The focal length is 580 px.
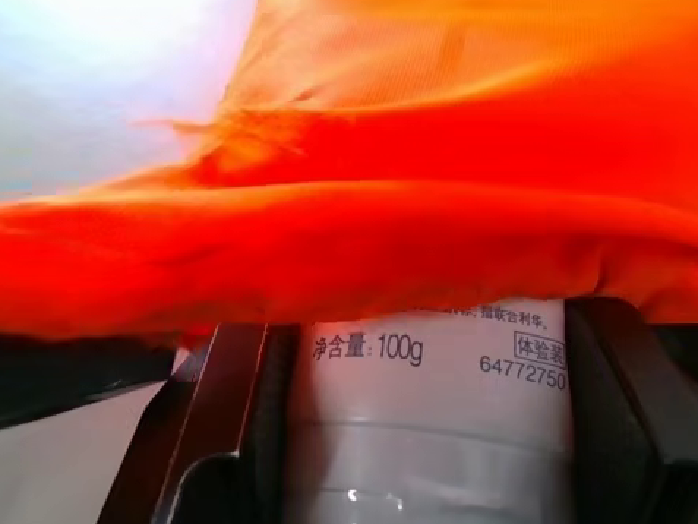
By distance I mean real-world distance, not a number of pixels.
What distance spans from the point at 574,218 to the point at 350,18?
5.3cm

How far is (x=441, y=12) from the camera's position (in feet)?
0.311

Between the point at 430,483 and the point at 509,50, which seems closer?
the point at 430,483

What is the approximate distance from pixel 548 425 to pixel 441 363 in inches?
0.59

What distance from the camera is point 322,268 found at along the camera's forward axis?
0.067 m

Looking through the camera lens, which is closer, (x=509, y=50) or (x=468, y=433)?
(x=468, y=433)

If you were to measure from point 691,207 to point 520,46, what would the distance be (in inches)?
1.31

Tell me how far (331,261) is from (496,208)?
0.82 inches

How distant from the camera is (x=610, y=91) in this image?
0.248ft

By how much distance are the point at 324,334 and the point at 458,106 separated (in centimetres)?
3.4

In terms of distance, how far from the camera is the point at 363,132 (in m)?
0.072

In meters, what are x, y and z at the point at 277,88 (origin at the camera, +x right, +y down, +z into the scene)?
(-0.011, -0.026, 0.088)

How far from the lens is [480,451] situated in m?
0.063

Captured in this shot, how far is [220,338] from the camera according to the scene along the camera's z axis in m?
0.068

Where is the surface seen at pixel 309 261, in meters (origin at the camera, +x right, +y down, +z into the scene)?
(-0.004, 0.000, 0.066)

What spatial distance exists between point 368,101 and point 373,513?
0.051 m

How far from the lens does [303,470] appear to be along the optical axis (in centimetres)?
6.6

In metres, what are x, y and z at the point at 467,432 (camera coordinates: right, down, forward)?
(0.013, 0.019, 0.064)

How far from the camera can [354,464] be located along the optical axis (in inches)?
2.48

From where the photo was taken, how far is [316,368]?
6.9 centimetres
